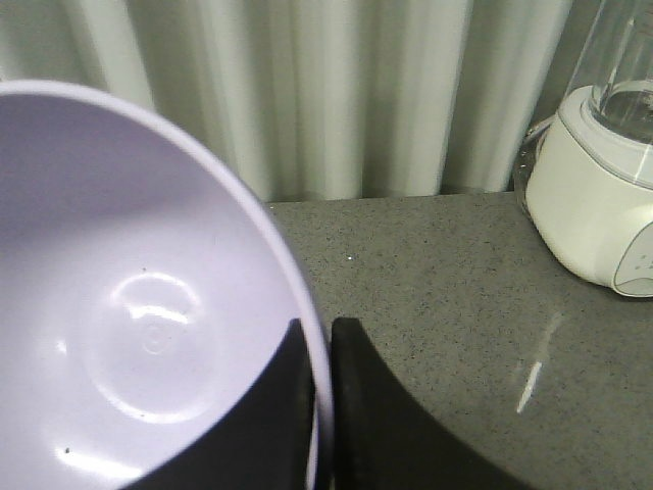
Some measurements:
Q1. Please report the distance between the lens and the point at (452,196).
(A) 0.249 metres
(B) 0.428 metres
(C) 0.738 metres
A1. (C)

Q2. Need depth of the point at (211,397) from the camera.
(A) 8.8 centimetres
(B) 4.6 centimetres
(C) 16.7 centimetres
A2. (C)

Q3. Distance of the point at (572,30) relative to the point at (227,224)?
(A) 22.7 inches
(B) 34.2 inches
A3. (A)

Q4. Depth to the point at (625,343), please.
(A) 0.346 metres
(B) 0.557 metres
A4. (B)

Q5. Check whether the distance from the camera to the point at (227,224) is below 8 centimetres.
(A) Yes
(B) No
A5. (B)

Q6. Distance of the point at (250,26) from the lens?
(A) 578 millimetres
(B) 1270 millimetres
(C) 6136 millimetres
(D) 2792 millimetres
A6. (A)

